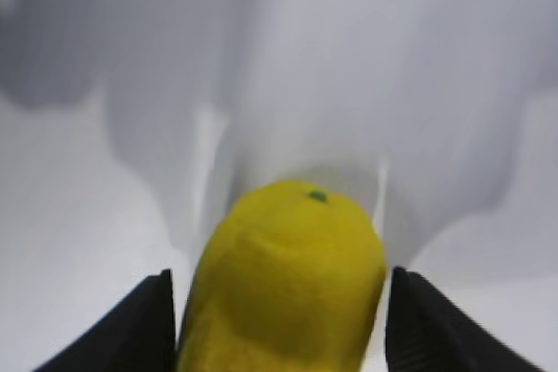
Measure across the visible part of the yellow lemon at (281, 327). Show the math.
Actual size ≈ 4.1 cm
Opposite edges: (187, 304), (366, 348)
Size in pixels = sqrt((366 - 187)^2 + (348 - 304)^2) = 184 px
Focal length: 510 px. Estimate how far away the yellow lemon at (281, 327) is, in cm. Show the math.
Depth = focal length * actual size / size in pixels = 510 * 4.1 / 184 = 11.4 cm
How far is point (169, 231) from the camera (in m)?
0.146
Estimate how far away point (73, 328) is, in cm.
15.7
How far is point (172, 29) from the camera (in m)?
0.135
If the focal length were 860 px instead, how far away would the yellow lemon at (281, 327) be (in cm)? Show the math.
Depth = focal length * actual size / size in pixels = 860 * 4.1 / 184 = 19.2 cm
